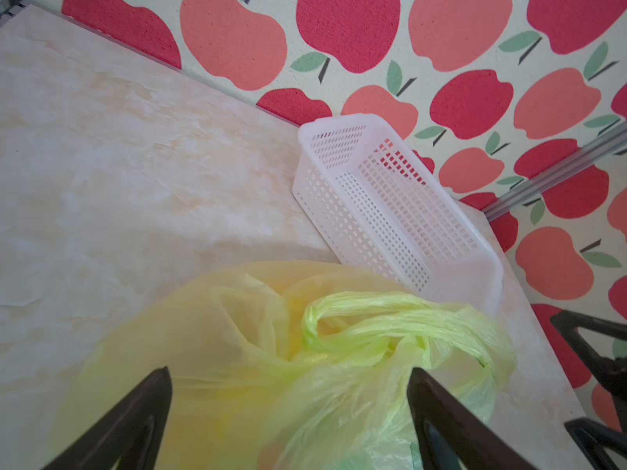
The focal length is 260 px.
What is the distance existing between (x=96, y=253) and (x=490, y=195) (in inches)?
38.86

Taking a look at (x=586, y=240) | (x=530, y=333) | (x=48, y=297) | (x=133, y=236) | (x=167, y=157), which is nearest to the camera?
(x=48, y=297)

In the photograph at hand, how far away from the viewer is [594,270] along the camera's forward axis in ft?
2.274

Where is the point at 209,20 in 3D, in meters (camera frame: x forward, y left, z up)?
(0.423, 0.177, 0.340)

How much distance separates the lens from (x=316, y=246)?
420mm

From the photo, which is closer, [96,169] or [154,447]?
[154,447]

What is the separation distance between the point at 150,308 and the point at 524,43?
0.742 m

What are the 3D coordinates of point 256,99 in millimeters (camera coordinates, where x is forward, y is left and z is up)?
(537, 121, 266)

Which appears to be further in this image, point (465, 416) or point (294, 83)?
point (294, 83)

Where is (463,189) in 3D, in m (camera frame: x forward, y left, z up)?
(0.830, -0.441, 0.127)

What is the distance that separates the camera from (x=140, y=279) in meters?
0.261

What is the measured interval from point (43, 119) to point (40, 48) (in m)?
0.126

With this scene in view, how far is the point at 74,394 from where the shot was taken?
19.3 centimetres

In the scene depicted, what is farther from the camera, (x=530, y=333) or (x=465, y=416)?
(x=530, y=333)

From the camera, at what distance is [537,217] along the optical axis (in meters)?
0.811

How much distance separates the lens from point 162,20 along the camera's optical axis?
412mm

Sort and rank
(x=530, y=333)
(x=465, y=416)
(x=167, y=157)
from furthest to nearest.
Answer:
(x=530, y=333) > (x=167, y=157) > (x=465, y=416)

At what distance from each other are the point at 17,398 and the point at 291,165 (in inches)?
16.70

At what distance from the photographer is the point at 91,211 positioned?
0.864ft

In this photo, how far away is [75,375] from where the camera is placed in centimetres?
20.2

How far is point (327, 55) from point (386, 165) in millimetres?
224

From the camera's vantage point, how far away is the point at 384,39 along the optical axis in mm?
488

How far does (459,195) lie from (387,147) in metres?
0.438
